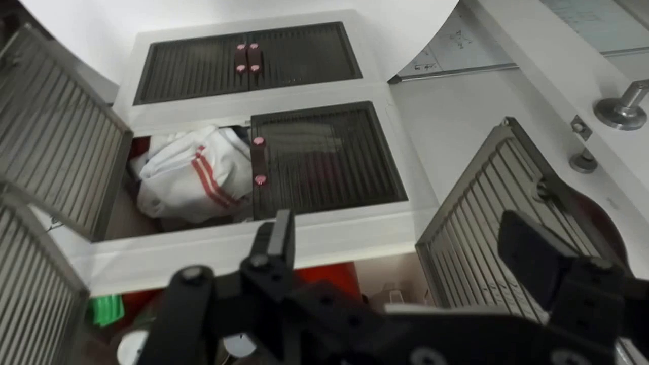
Taking depth into account, what's the distance between point column 178, row 268 and the dark strap handle at column 258, row 160 in inches? A rough figure will do.
=> 8
How far does the camera sit from the white cloth at column 197, row 175 in inches? A rough figure will do.
=> 24
What's the depth to the dark strap handle at column 258, row 160 in inches? A rough figure will do.
=> 22
How much is the distance from the white cloth at column 197, row 175 to point column 99, row 122 in inches? A rough figure will do.
=> 6
Where along the depth axis is point column 554, row 116, counting from the camera in inches? A rough figure will do.
=> 41
In this picture, how far from the camera is point column 178, row 268 in inches? A rough figure will do.
=> 17
Check whether the distance from the camera to point column 99, row 122 exceeds 13 inches.
=> yes
